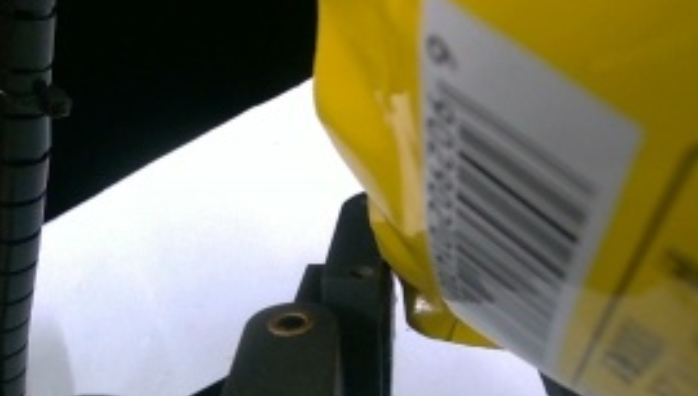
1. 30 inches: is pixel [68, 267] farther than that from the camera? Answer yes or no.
No
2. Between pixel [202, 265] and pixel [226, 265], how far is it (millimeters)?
Just about 15 millimeters.
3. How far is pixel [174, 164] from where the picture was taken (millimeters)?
I'd estimate 392 millimeters.
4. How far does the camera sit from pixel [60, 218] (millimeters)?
That's 386 millimeters.
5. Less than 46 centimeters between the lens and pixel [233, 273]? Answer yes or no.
Yes
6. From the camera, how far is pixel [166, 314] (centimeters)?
It's roughly 29.5 centimeters from the lens.
